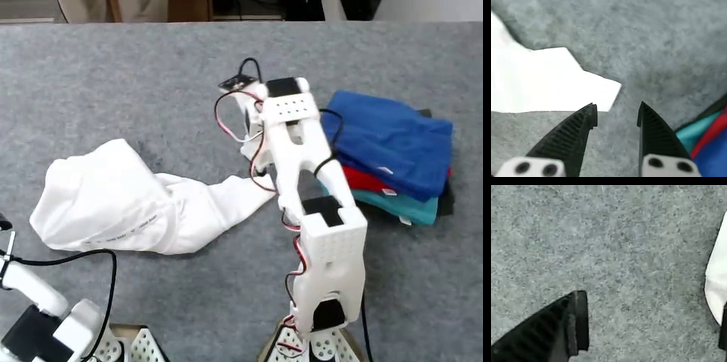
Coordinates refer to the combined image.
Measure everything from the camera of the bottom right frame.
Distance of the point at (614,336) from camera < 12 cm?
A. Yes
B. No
B

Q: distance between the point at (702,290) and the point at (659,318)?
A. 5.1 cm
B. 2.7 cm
B

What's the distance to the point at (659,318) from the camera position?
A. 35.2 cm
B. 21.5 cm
B

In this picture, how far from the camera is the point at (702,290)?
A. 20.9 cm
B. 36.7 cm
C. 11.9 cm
A

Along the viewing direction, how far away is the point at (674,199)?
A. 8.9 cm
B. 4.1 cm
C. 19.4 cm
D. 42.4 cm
C

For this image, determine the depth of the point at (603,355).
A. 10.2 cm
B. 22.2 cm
B

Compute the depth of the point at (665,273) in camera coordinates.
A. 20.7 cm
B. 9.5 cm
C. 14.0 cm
A

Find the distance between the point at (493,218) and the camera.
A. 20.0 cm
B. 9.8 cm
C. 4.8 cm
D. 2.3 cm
A

